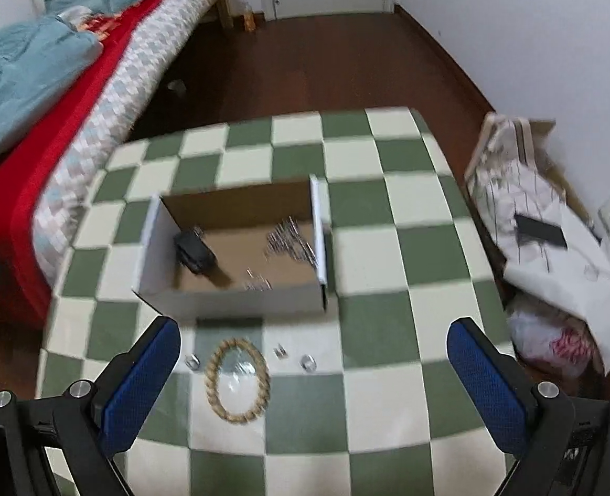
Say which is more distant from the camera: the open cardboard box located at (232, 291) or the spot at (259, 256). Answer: spot at (259, 256)
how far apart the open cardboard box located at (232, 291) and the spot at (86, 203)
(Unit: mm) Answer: 354
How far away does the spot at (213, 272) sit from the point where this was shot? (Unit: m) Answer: 0.352
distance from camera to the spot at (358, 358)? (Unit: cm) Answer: 29.1
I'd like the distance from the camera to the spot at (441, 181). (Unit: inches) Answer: 15.5
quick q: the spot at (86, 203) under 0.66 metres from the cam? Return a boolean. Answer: true
